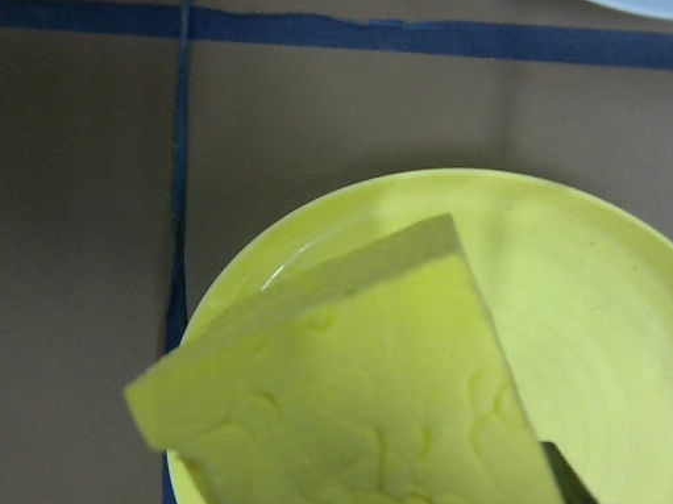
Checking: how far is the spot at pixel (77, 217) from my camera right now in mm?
224
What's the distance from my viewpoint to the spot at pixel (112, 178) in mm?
218
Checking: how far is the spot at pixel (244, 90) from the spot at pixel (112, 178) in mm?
58
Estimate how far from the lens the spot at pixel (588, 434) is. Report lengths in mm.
202
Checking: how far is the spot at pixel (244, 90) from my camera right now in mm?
204
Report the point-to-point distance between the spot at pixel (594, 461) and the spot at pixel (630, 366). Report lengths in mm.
36
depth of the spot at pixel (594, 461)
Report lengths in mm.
203
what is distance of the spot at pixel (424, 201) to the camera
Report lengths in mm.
194
